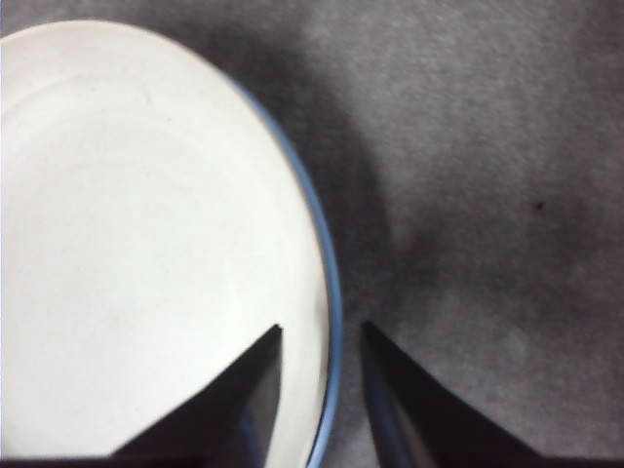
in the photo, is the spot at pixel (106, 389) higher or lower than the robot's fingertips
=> The spot at pixel (106, 389) is lower in the photo.
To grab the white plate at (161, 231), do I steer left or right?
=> Left, I think.
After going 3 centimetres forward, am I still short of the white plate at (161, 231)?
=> yes
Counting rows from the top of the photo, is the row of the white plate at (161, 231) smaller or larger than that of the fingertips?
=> The row number is smaller for the white plate at (161, 231).
